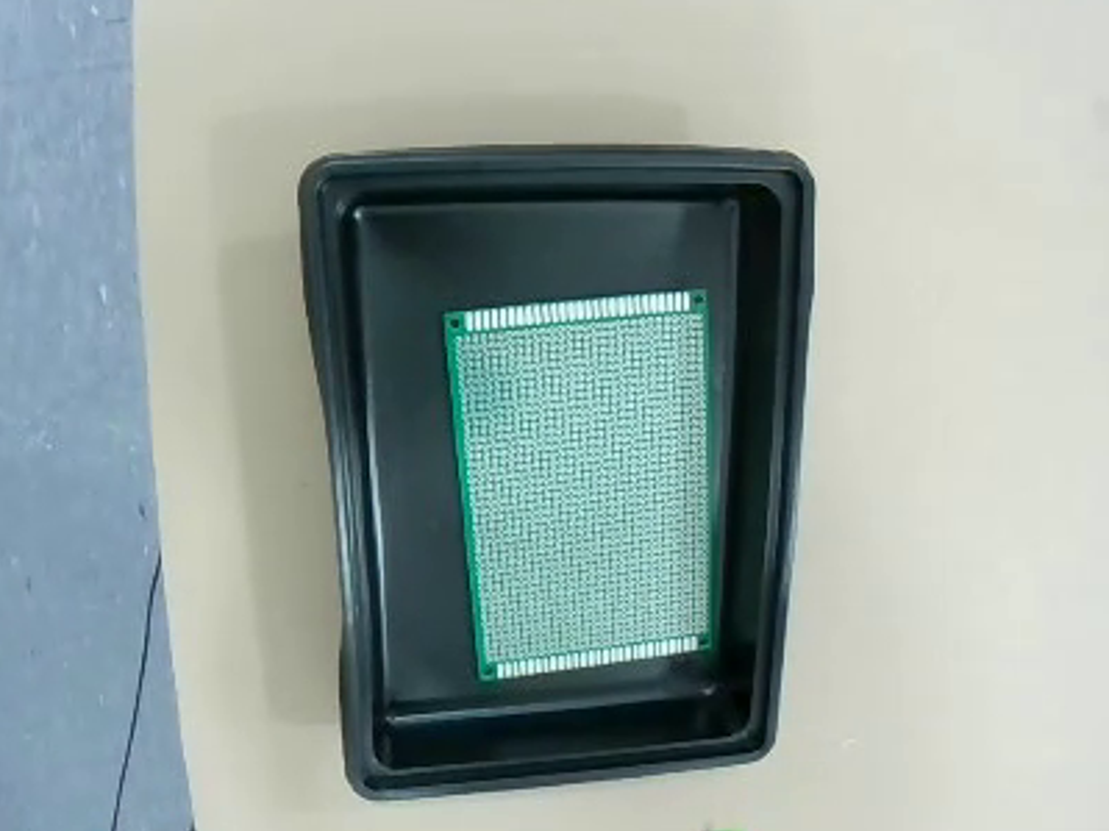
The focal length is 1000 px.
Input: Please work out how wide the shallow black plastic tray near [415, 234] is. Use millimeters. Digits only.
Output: 132
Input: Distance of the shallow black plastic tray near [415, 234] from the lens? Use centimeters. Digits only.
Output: 27.3
